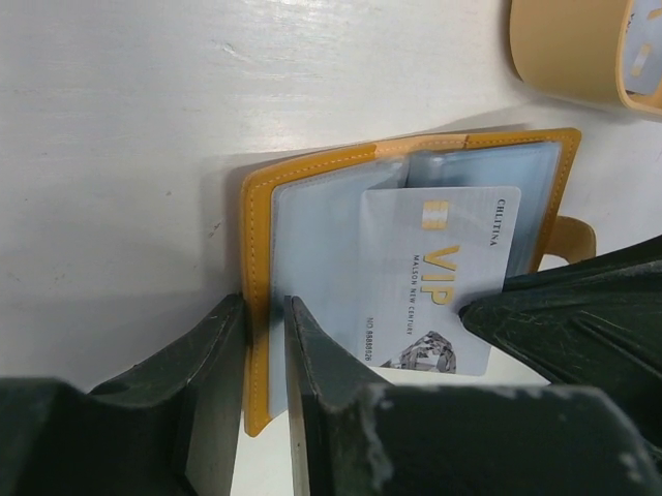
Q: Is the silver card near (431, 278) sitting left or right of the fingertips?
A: Should be right.
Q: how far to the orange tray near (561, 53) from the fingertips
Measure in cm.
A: I'd put it at 13.2 cm.
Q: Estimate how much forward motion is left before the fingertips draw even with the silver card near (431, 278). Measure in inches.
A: 0.8 in along the approach axis.
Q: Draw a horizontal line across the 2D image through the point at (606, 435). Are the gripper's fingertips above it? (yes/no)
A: Yes.
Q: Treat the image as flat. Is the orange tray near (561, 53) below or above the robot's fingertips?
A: The orange tray near (561, 53) appears above the robot's fingertips in the image.
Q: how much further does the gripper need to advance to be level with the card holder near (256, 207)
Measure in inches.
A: 0.5 in in the pointing direction.
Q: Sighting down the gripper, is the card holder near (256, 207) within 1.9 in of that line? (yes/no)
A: Yes
